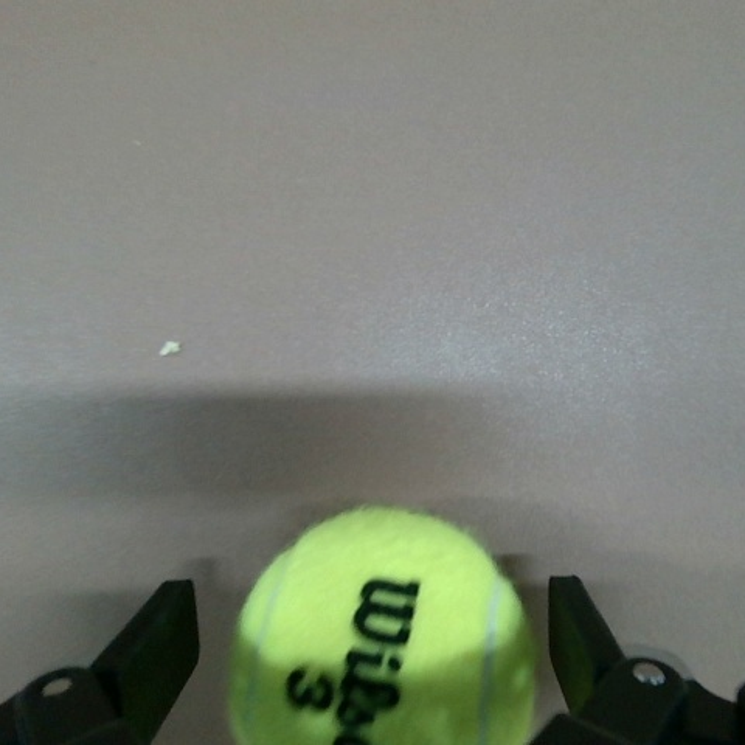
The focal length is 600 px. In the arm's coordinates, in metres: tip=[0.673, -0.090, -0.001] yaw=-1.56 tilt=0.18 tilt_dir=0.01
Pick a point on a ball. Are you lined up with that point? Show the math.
Ball: pixel (381, 643)
Where the gripper would land: (374, 593)
Error right in the image ≈ 0.004 m
Error up in the image ≈ 0.002 m
Image right, in the arm's axes = (cos(yaw), sin(yaw)) = (cos(-1.56), sin(-1.56)) = (0.011, -1.000)
Image up, in the arm's axes = (-sin(yaw), cos(yaw)) = (1.000, 0.011)
Move = error right × image right + error up × image up = 0.004 × (0.011, -1.000) + 0.002 × (1.000, 0.011) = (0.002, -0.004) m
Target = tip + move = (0.673, -0.090) + (0.002, -0.004) = (0.675, -0.094) m
Distance to move = √(0.002² + (-0.004)²) = 0.004 m
Lined up (within 0.02 m)? 0.004 < 0.02, so yes
